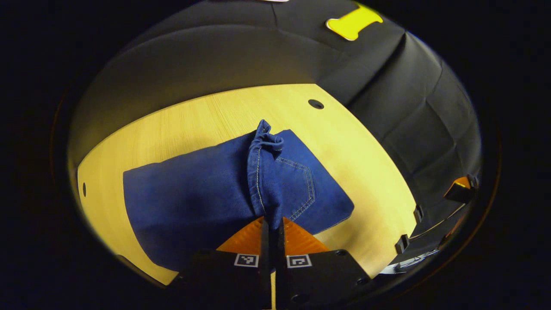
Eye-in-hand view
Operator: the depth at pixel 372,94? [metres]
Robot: about 0.516m
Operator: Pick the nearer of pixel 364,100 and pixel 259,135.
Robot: pixel 259,135
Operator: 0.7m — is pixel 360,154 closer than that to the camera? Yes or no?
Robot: yes
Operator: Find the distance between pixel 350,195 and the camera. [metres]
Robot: about 0.255m
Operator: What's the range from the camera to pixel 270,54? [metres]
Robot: about 0.259m
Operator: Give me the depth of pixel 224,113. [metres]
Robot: about 0.294m
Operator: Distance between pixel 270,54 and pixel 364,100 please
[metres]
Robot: about 0.571m
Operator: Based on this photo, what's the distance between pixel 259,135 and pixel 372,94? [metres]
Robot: about 0.688m
